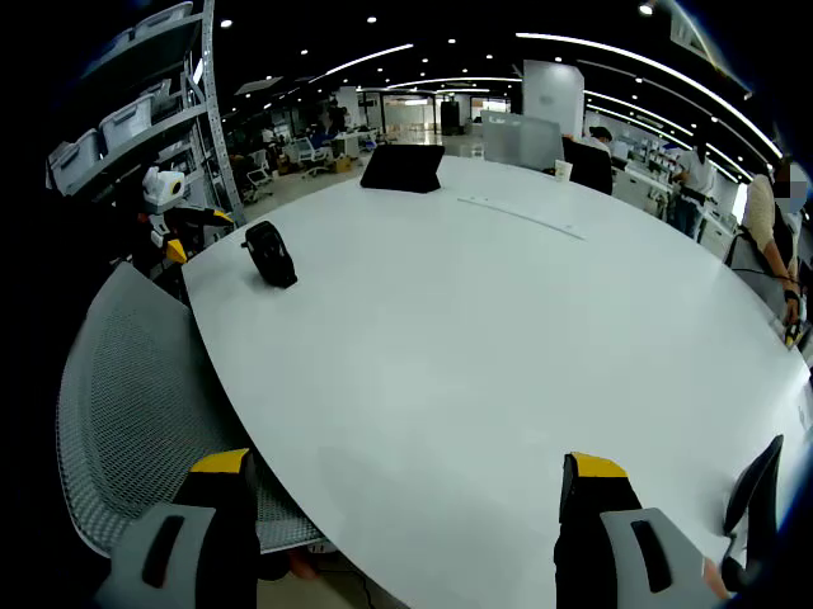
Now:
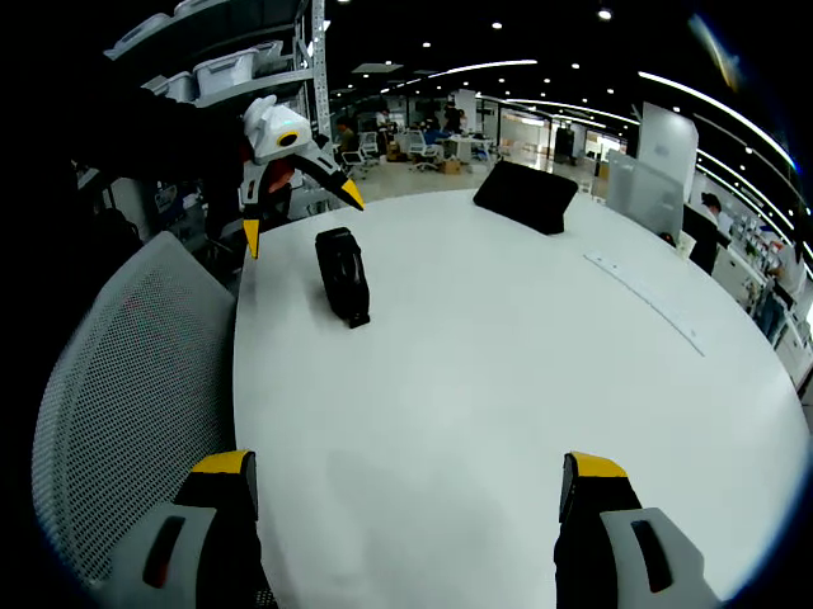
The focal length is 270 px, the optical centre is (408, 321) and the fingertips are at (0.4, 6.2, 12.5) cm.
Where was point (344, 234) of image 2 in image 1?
[265, 224]
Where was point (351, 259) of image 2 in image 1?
[274, 238]
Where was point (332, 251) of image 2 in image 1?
[258, 236]
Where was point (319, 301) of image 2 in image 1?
[256, 283]
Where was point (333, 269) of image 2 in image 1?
[262, 248]
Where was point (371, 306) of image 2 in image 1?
[297, 273]
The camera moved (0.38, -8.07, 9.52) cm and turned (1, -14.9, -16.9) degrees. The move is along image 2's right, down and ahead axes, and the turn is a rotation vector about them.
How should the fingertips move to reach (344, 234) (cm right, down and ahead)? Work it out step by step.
Same point in image 1: (265, 224)
Lens distortion: too large to triangulate
Depth by eye: about 28.8 cm
Right of the camera: about -7.3 cm
Down from the camera: about -10.0 cm
From the fingertips = (right, down, depth) - fingertips = (-7.3, -10.0, 28.8) - (0.4, 6.2, 12.5) = (-7.7, -16.2, 16.3) cm
Would the fingertips close on that exact spot? no
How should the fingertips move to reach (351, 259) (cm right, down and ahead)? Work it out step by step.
Same point in image 1: (274, 238)
Lens distortion: too large to triangulate
Depth by eye: about 28.3 cm
Right of the camera: about -6.3 cm
Down from the camera: about -6.8 cm
From the fingertips = (right, down, depth) - fingertips = (-6.3, -6.8, 28.3) - (0.4, 6.2, 12.5) = (-6.7, -13.0, 15.8) cm
Would the fingertips close on that exact spot? no
